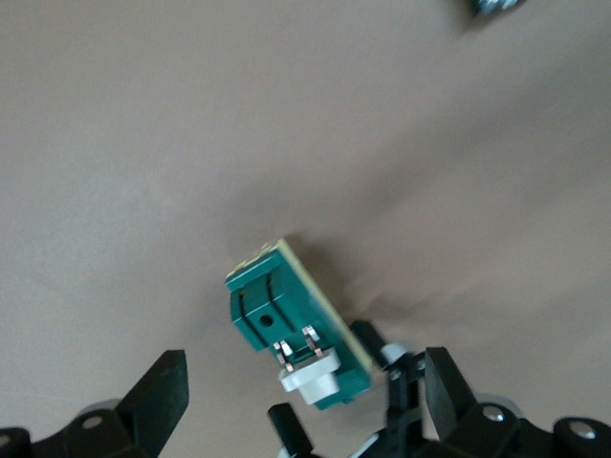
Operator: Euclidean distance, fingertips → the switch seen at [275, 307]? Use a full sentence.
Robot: Measured at the fingertips, my distance to the switch seen at [275, 307] is 0.08 meters.
